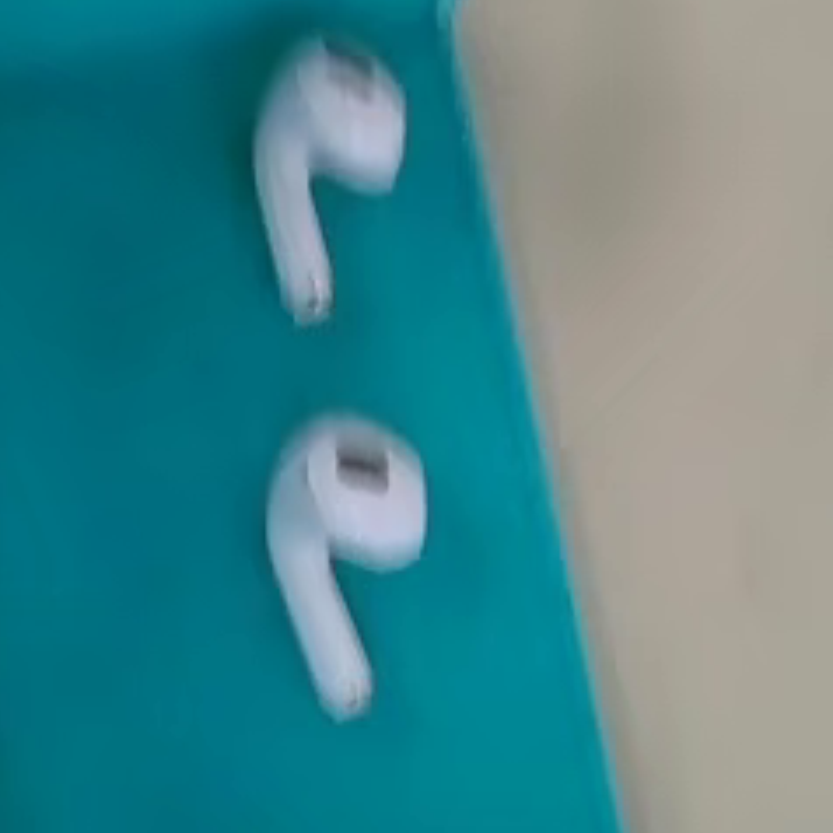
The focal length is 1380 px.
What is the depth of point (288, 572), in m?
0.171
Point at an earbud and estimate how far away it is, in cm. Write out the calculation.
Position in the image: (348, 498)
Opposite edges: (302, 647), (376, 429)
Size in the image = sqrt((376 - 302)^2 + (647 - 429)^2) = 230 px
Physical size: about 2.9 cm
Distance = focal length * physical size / size in the image = 1380 * 2.9 / 230 = 17.4 cm
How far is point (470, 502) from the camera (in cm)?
18.3
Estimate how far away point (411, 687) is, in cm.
17.7
